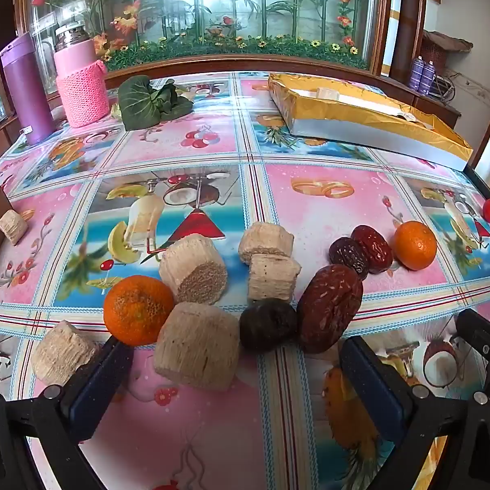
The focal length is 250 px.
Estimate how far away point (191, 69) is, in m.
0.866
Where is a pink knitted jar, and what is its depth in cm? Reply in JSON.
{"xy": [82, 87], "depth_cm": 25.0}
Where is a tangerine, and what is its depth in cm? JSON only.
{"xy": [137, 310], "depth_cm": 9.9}
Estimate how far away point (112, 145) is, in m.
0.241
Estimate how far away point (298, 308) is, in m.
0.107
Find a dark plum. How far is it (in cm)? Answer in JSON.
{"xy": [267, 324], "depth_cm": 9.7}
